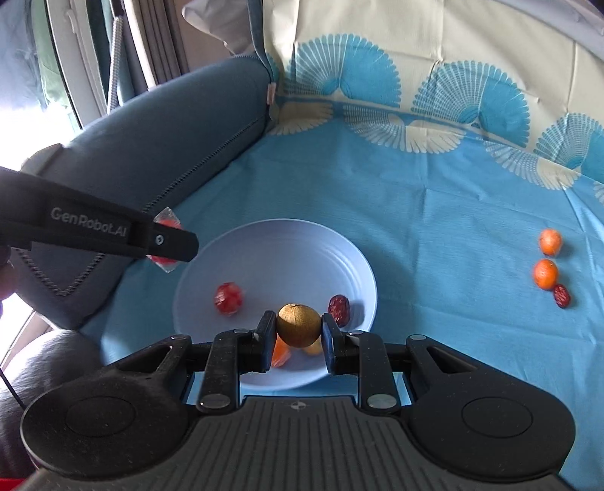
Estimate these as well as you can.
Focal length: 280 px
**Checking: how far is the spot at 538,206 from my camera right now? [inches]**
It's 13.5in away.

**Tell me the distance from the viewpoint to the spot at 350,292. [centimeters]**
Its depth is about 26.9cm.

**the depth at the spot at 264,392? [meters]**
Around 0.218m.

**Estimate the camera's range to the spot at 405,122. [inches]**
Its depth is about 20.5in.

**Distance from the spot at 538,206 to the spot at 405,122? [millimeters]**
Roughly 319mm.

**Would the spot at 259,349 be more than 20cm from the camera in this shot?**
no

